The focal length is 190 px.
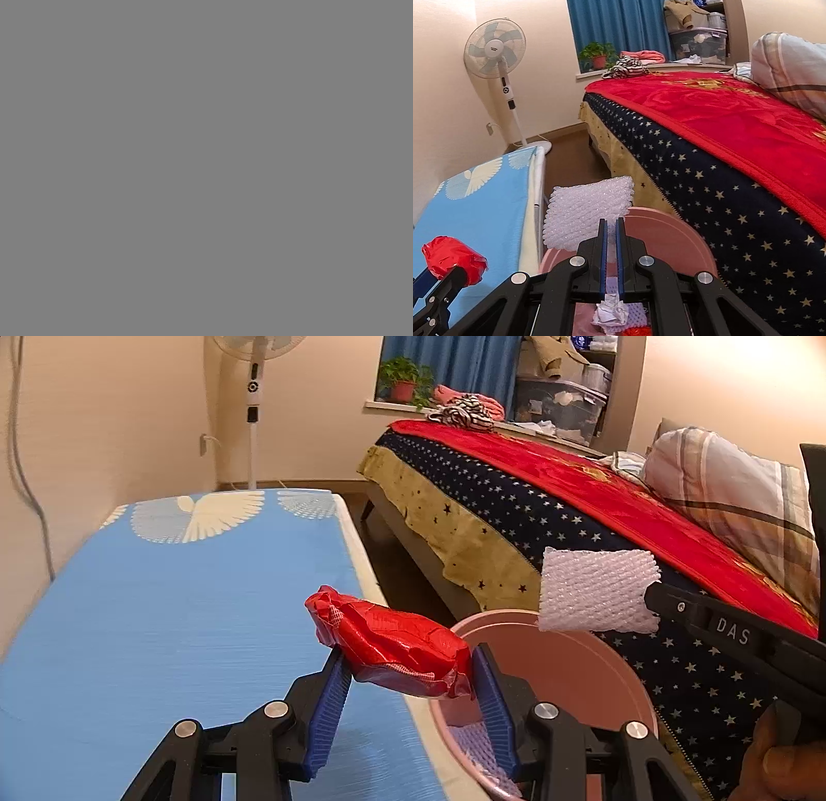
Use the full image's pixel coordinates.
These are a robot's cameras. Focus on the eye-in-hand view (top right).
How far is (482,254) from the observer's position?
24.3cm

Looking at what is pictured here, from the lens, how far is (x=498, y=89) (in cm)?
121.9

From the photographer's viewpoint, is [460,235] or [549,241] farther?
[460,235]

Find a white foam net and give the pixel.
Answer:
(586, 213)

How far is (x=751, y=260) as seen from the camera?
5.78 inches

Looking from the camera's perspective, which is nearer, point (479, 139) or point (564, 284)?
point (564, 284)

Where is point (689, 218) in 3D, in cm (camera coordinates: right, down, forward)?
(10.7, 7.5, 26.5)

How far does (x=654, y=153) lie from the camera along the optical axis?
1.090 feet

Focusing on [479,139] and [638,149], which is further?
[479,139]

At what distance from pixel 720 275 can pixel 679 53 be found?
2.554 metres

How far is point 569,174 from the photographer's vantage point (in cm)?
109.1

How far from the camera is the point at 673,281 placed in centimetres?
6.1

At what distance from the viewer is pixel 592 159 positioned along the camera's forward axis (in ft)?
4.000

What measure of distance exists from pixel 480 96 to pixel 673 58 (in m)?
2.260

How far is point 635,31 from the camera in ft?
6.115

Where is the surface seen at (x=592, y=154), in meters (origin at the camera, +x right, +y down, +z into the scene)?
(-0.186, -0.093, 1.275)

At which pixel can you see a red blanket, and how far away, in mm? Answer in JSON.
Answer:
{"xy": [734, 125], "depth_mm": 243}

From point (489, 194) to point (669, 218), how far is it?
0.432 meters

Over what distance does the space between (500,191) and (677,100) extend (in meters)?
0.468

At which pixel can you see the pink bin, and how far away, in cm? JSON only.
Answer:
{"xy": [676, 233], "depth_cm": 28.6}
